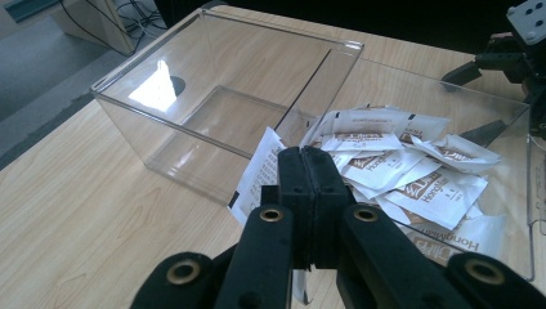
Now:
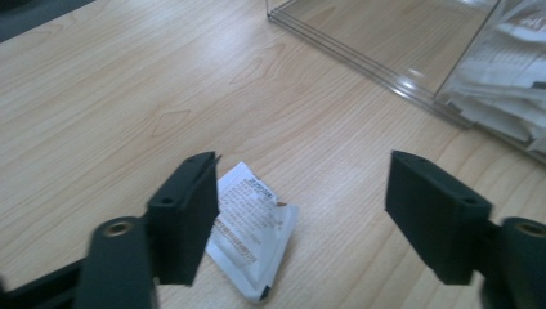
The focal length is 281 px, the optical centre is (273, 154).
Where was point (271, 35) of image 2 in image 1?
[149, 181]
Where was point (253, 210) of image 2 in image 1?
out of view
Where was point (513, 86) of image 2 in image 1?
hidden
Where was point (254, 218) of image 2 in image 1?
out of view
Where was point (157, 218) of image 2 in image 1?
on the gripper
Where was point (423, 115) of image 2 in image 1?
hidden
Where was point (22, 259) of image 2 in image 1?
out of view
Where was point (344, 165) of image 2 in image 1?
hidden
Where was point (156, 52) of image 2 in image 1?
[53, 221]
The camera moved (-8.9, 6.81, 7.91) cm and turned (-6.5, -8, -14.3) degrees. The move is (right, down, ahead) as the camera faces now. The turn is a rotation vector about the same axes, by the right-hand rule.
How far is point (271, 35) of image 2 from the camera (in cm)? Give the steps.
In image 1: (149, 181)
Lens distortion: small
Corrected for the turn = (149, 181) rotated by (6.5, 8, 14.3) degrees = (194, 124)
Disparity in y = 124 − 35 = 89 px
Pixels from centre = 124 − 154 = -30 px
Depth = (focal length × move down − pixels from centre × move ahead) / disparity = (281 × 6.81 − (-30) × 7.91) / 89 = (1913.61 − (-237.3)) / 89 = 2150.91 / 89 = 24.2 cm
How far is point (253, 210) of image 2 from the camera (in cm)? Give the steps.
In image 1: out of view, so can't triangulate
Depth ≈ 15.3 cm
